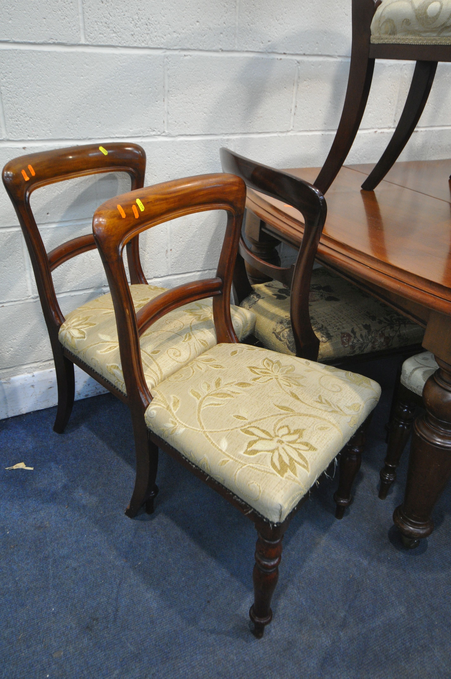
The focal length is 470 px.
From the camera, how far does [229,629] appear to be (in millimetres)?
1005

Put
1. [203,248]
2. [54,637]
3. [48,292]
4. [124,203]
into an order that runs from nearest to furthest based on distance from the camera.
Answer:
[124,203] < [54,637] < [48,292] < [203,248]

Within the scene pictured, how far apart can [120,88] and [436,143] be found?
132cm

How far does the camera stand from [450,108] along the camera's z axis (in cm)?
188

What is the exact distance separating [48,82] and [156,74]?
0.96 feet

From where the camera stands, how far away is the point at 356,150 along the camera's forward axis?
5.82 feet

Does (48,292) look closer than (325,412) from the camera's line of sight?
No

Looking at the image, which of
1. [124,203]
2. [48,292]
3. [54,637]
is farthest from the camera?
[48,292]

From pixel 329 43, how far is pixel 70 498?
1589mm

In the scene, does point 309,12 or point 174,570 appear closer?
point 174,570

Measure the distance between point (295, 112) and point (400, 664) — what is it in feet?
5.07

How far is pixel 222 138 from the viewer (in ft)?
4.89

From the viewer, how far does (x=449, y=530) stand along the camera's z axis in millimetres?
1243

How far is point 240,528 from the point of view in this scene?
122cm

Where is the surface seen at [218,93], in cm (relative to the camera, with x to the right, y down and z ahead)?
(-2, -74, 142)

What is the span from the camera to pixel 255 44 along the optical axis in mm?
1406

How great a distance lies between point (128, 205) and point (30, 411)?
102cm

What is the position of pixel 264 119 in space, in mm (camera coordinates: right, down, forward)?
(128, -712, 1533)

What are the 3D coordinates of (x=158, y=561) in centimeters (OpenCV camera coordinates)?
(-16, 53, 113)

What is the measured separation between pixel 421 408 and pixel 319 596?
21.0 inches

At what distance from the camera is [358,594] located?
1.08 metres

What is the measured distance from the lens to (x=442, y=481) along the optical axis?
1.04 meters

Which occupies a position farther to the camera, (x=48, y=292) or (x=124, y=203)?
(x=48, y=292)
